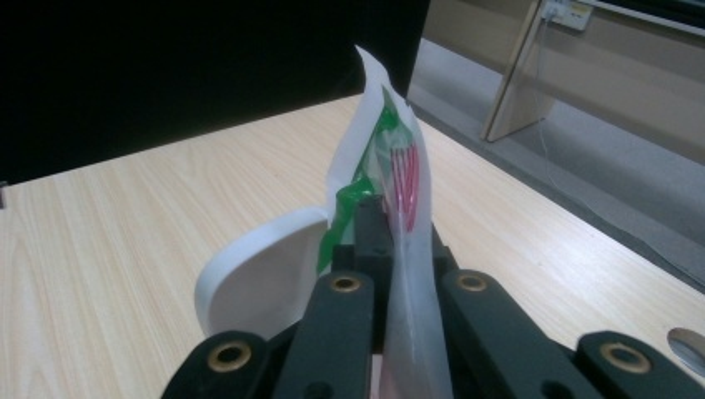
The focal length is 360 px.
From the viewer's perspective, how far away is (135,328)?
284mm

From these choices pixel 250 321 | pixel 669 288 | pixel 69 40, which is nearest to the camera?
pixel 250 321

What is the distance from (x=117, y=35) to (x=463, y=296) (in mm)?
691

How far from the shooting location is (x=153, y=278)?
1.049 feet

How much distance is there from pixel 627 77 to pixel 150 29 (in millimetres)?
1532

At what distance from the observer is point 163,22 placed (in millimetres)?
600

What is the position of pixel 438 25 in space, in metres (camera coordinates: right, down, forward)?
(0.433, -0.872, 1.784)

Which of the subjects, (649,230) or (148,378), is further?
(649,230)

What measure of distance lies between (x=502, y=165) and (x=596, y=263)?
56.19 inches

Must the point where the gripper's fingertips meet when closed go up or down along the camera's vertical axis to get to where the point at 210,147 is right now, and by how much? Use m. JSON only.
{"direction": "up", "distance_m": 0.079}

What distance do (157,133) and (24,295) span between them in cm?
46.5

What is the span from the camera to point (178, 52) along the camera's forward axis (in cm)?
64.4

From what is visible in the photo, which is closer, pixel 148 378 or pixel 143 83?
pixel 148 378

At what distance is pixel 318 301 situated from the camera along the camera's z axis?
6.7 centimetres

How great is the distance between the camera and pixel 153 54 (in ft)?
2.02

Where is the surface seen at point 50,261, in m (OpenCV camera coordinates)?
(-0.271, 0.055, 0.323)

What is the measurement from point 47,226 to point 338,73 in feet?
2.59

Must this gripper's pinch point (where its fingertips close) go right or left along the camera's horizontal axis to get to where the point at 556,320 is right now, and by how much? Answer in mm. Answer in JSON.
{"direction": "right", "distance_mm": 181}

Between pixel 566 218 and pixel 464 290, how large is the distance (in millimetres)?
446

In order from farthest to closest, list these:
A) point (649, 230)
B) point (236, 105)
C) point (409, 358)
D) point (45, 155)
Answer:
point (649, 230) → point (236, 105) → point (45, 155) → point (409, 358)

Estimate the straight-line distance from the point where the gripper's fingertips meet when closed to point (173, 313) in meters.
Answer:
0.26

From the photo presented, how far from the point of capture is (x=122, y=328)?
11.16 inches

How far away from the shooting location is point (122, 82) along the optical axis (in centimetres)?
60.8

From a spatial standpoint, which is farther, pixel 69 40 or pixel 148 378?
pixel 69 40

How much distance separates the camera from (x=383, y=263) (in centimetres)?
8.1

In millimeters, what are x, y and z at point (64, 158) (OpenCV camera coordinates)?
(-492, -73, 614)

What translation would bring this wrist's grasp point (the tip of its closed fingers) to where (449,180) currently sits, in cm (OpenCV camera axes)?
(12.1, -3.6, 36.2)
